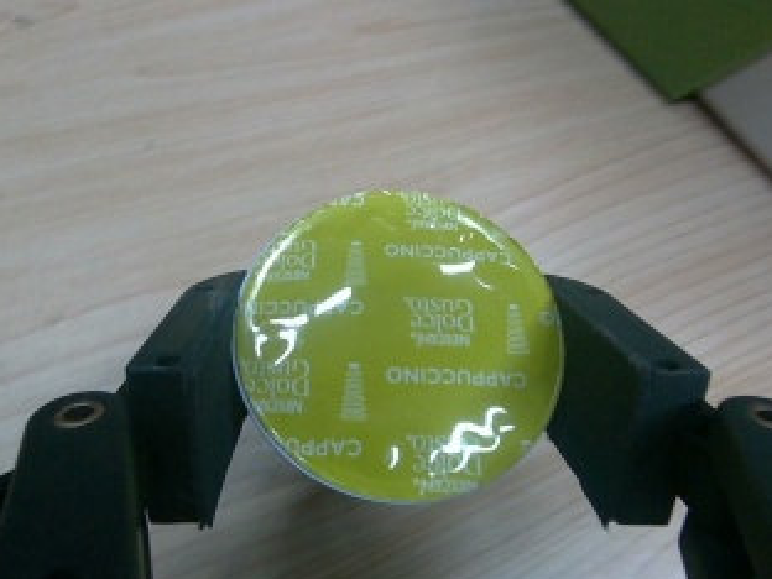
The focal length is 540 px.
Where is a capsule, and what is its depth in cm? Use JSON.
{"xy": [399, 342], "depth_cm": 7.6}
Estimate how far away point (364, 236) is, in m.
0.08
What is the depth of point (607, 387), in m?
0.08
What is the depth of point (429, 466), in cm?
7.2
